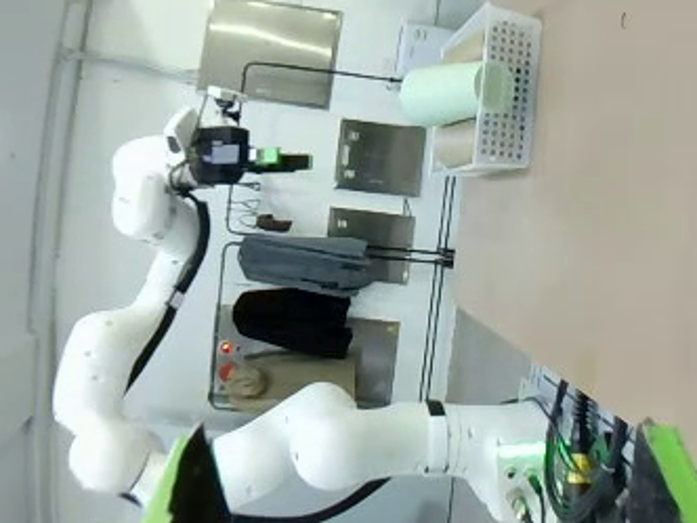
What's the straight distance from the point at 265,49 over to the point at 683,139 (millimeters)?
Straight line: 3952 mm.

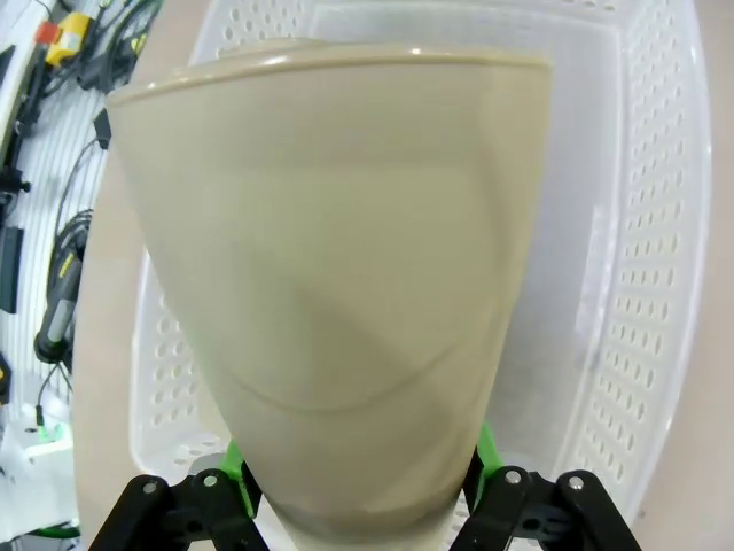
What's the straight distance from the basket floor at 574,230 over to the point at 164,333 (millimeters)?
Straight line: 199 mm.

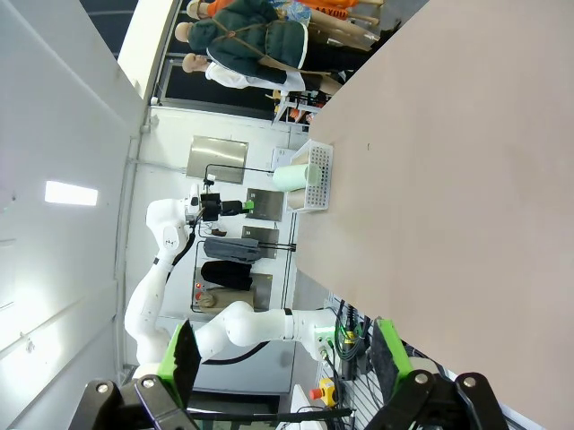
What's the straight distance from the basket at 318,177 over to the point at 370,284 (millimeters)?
Straight line: 387 mm.

